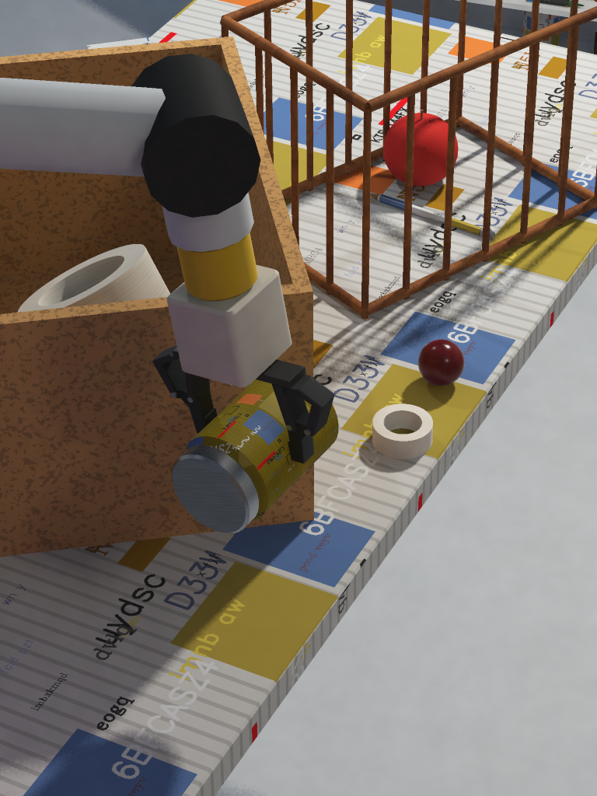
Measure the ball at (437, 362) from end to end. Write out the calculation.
Physical span ≈ 3.9 cm
Opposite edges: (418, 362), (464, 362)
Span in the image = 464 - 418 = 46 px
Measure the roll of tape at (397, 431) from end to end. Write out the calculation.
Physical span ≈ 4.9 cm
Opposite edges: (372, 431), (432, 431)
Span in the image = 432 - 372 = 60 px
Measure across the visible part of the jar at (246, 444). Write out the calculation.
Physical span ≈ 7.1 cm
Opposite edges: (217, 415), (289, 487)
Span in the image = √((289 - 217)² + (487 - 415)²) = 102 px
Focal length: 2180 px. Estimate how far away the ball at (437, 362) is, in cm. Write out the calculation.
Depth = focal length · physical span / span in the image = 2180 · 3.9 / 46 = 184.8 cm
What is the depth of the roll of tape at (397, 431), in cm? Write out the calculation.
Depth = focal length · physical span / span in the image = 2180 · 4.9 / 60 = 178.0 cm
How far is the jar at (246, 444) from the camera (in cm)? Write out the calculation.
Depth = focal length · physical span / span in the image = 2180 · 7.1 / 102 = 151.7 cm
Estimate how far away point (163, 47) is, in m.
1.896
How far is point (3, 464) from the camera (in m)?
1.645
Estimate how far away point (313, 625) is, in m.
1.635
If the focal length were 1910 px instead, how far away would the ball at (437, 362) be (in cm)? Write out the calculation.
Depth = focal length · physical span / span in the image = 1910 · 3.9 / 46 = 161.9 cm
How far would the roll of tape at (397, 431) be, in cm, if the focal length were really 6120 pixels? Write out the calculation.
Depth = focal length · physical span / span in the image = 6120 · 4.9 / 60 = 499.8 cm
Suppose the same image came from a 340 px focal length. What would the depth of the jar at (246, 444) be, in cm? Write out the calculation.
Depth = focal length · physical span / span in the image = 340 · 7.1 / 102 = 23.7 cm
